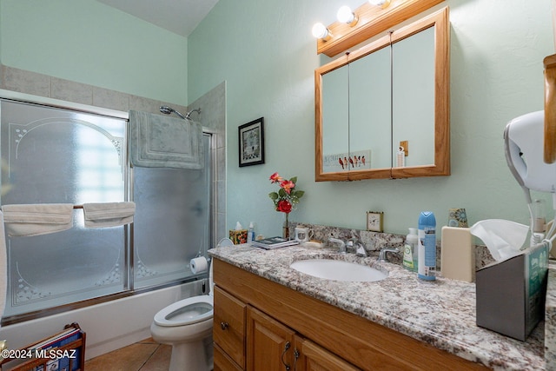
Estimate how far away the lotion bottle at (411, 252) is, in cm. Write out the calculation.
Opposite edges: (412, 227), (410, 270)
Actual size ~ 15.7 cm
Size in pixels = sqrt((412 - 410)**2 + (270 - 227)**2) = 43 px
Focal length ~ 250 px
Distance = focal length * actual size / size in pixels = 250 * 15.7 / 43 = 91.3 cm
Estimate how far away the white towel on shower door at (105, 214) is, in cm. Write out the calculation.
Opposite edges: (83, 215), (134, 213)
Actual size ~ 34.7 cm
Size in pixels = sqrt((134 - 83)**2 + (215 - 213)**2) = 51 px
Distance = focal length * actual size / size in pixels = 250 * 34.7 / 51 = 170.1 cm
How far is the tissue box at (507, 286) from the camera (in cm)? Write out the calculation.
Opposite edges: (522, 251), (522, 341)
Actual size ~ 17.7 cm
Size in pixels = 341 - 251 = 90 px
Distance = focal length * actual size / size in pixels = 250 * 17.7 / 90 = 49.2 cm
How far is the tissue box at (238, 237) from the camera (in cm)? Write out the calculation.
Opposite edges: (228, 237), (247, 237)
Actual size ~ 13.8 cm
Size in pixels = 247 - 228 = 19 px
Distance = focal length * actual size / size in pixels = 250 * 13.8 / 19 = 181.6 cm
